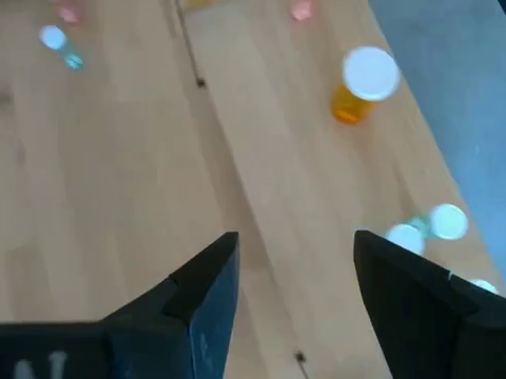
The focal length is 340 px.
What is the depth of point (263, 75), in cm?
34.3
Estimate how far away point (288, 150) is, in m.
0.327
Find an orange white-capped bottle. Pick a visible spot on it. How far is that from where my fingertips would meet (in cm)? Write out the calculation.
Where the fingertips would meet: pixel (296, 245), depth ≈ 10.9 cm
Orange white-capped bottle: pixel (370, 72), depth ≈ 27.3 cm
Ahead = object depth - fingertip depth = 27.3 - 10.9 = 16.4 cm
Right of the fingertips ≈ 7.6 cm
Down from the fingertips ≈ -11.2 cm
Total distance = √(ahead² + right² + down²) = √(16.4² + 7.6² + (-11.2)²) = 21.3 cm
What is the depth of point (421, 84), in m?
1.323
